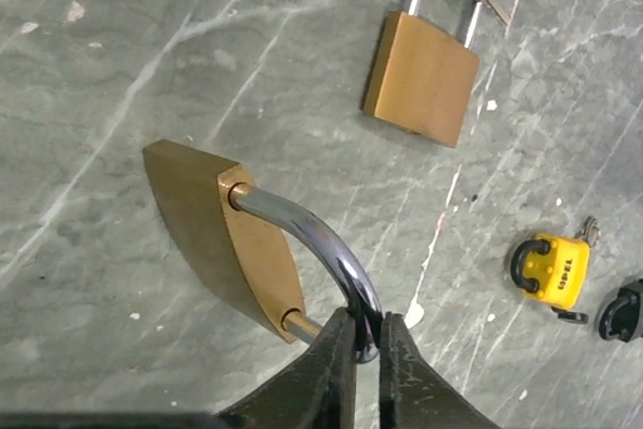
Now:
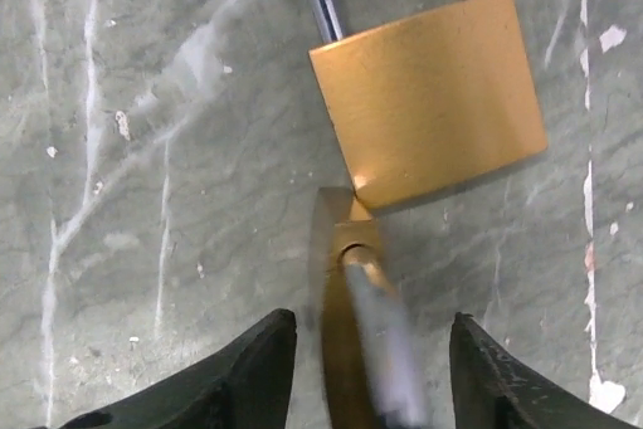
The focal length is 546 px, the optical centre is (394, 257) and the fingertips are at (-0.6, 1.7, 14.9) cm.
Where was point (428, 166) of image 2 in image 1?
[414, 116]
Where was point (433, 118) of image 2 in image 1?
[432, 93]
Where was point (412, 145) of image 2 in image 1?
[416, 99]
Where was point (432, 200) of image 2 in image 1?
[395, 142]
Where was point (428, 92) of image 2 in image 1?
[434, 75]
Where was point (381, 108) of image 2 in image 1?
[415, 72]
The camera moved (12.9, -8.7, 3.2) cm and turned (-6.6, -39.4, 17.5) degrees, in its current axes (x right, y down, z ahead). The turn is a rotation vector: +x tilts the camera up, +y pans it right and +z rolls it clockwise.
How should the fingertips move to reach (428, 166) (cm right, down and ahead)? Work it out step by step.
Match in image 1: (414, 116)
Lens distortion: small
Corrected for the turn = (414, 116) rotated by (6.6, 39.4, -17.5) degrees = (799, -79)
Disparity in x = 799 − 428 = 371 px
Pixels from centre = 799 − 394 = 405 px
Depth = (focal length × move right − pixels from centre × move ahead) ÷ disparity = (546 × 12.9 − 405 × 3.2) ÷ 371 = (7043.4 − 1296) ÷ 371 = 5747.4 ÷ 371 = 15.5 cm
Right of the camera = (x − centre x) × depth ÷ focal length = (428 − 394) × 15.5 ÷ 546 = 1.0 cm
Down from the camera = (y − centre y) × depth ÷ focal length = (166 − 257) × 15.5 ÷ 546 = -2.6 cm
From the fingertips = (right, down, depth) − fingertips = (1.0, -2.6, 15.5) − (-0.6, 1.7, 14.9) = (1.6, -4.3, 0.6) cm
Between the fingers? no
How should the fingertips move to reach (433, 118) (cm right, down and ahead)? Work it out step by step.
Match in image 1: (432, 93)
Lens distortion: small
Corrected for the turn = (432, 93) rotated by (6.6, 39.4, -17.5) degrees = (819, -125)
Disparity in x = 819 − 433 = 386 px
Pixels from centre = 819 − 394 = 425 px
Depth = (focal length × move right − pixels from centre × move ahead) ÷ disparity = (546 × 12.9 − 425 × 3.2) ÷ 386 = (7043.4 − 1360) ÷ 386 = 5683.4 ÷ 386 = 14.7 cm
Right of the camera = (x − centre x) × depth ÷ focal length = (433 − 394) × 14.7 ÷ 546 = 1.0 cm
Down from the camera = (y − centre y) × depth ÷ focal length = (118 − 257) × 14.7 ÷ 546 = -3.7 cm
From the fingertips = (right, down, depth) − fingertips = (1.0, -3.7, 14.7) − (-0.6, 1.7, 14.9) = (1.6, -5.4, -0.2) cm
Between the fingers? no
